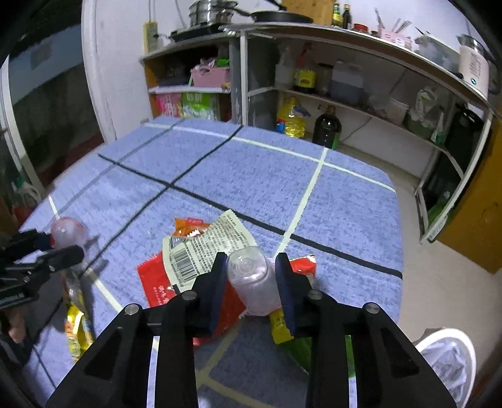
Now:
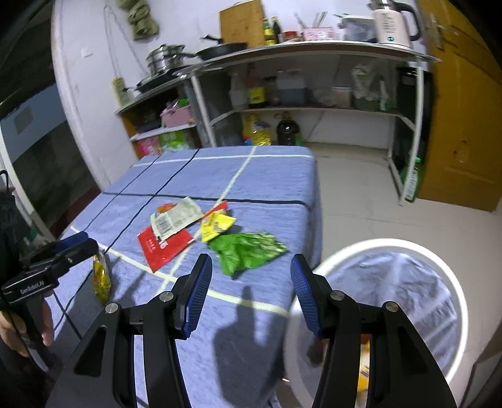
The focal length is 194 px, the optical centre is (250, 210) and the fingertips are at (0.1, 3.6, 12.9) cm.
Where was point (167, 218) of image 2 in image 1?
[192, 256]
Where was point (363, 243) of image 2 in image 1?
[441, 333]
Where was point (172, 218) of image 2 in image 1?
[201, 257]
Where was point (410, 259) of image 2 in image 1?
[455, 347]
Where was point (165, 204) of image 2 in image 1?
[189, 217]
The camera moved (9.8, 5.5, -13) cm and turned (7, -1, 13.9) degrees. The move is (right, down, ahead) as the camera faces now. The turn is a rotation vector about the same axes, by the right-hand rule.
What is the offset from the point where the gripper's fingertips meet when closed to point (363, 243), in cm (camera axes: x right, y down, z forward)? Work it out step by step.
Match in image 1: (441, 333)
Lens distortion: too large to triangulate
Depth ≈ 21.2 cm
Right of the camera ≈ 14.3 cm
Down from the camera ≈ 4.1 cm
From the fingertips = (right, down, depth) - fingertips = (14.3, 4.1, 21.2) - (0.1, 3.6, 12.9) = (14.2, 0.5, 8.3) cm
Would closing now pinch that exact spot? no
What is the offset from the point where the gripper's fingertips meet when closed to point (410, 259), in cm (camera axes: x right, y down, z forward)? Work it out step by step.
Match in image 1: (455, 347)
Lens distortion: too large to triangulate
Depth ≈ 18.6 cm
Right of the camera ≈ 21.5 cm
Down from the camera ≈ 6.5 cm
From the fingertips = (right, down, depth) - fingertips = (21.5, 6.5, 18.6) - (0.1, 3.6, 12.9) = (21.4, 2.9, 5.7) cm
Would closing now pinch that exact spot? no
